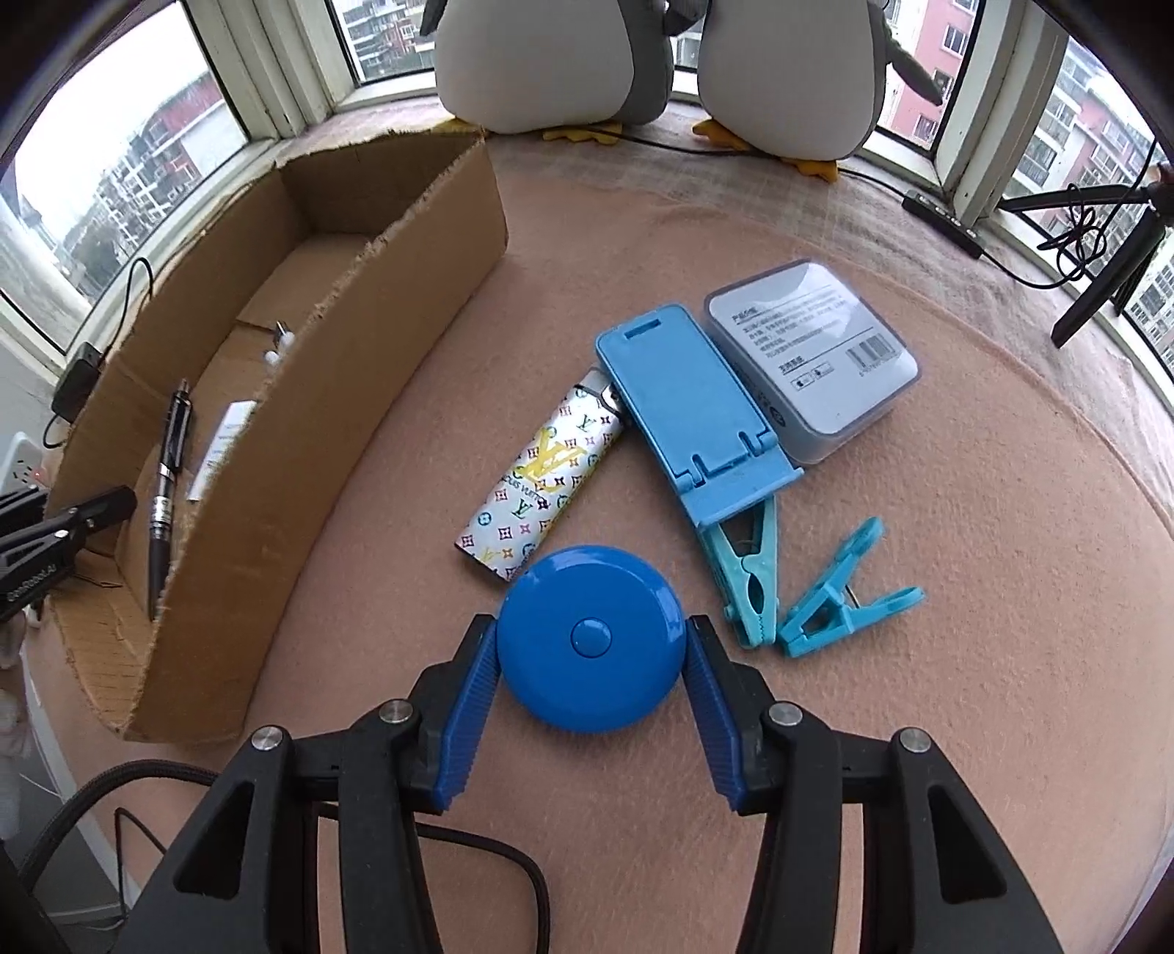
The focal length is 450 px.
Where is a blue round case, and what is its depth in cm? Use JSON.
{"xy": [591, 638], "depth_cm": 11.0}
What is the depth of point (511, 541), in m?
0.138
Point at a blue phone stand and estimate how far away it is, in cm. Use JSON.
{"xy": [697, 418], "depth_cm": 13.7}
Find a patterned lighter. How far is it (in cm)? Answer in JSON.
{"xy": [539, 488], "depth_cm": 14.2}
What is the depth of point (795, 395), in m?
0.133
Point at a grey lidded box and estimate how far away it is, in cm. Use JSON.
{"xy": [814, 359], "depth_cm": 13.7}
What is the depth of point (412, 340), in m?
0.154
